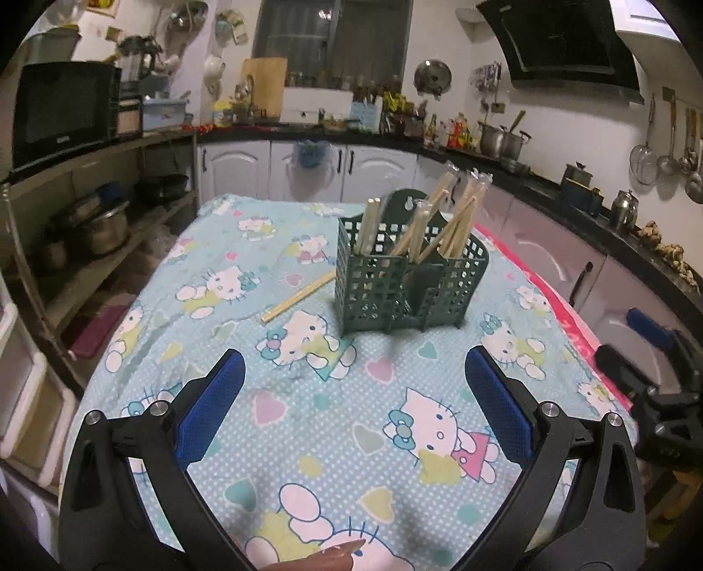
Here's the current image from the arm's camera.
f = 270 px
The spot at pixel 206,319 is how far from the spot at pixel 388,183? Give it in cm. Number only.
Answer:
137.9
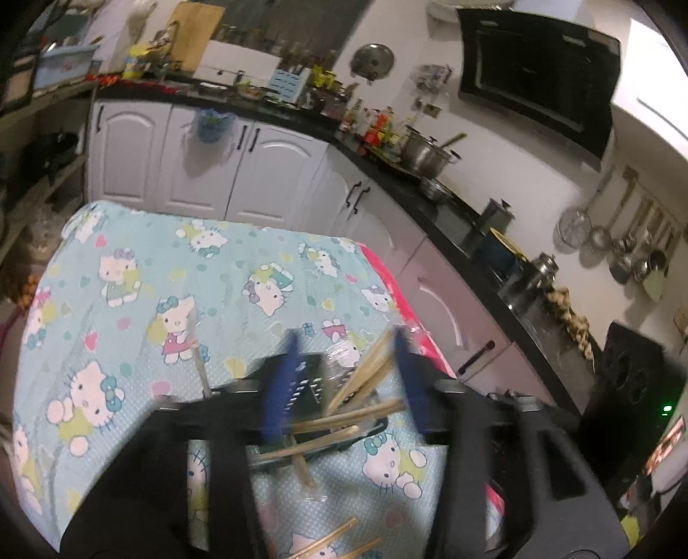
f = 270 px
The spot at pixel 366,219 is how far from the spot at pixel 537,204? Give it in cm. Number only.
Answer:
76.9
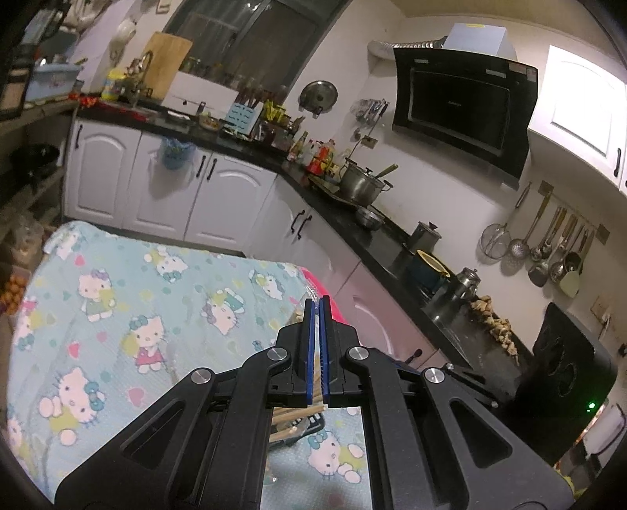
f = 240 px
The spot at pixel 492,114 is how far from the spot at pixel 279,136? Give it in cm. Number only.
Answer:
141.8
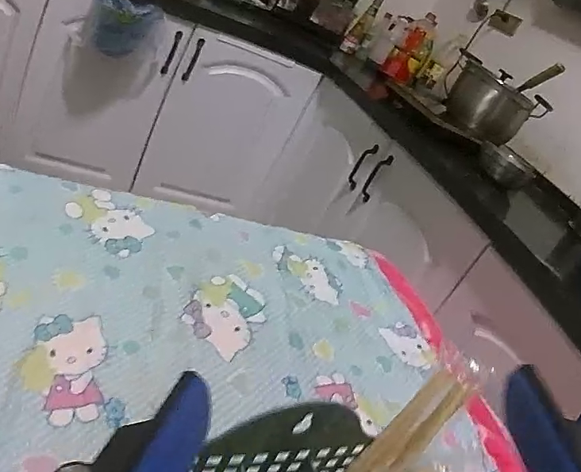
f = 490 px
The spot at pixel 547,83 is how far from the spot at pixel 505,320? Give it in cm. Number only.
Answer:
100.1
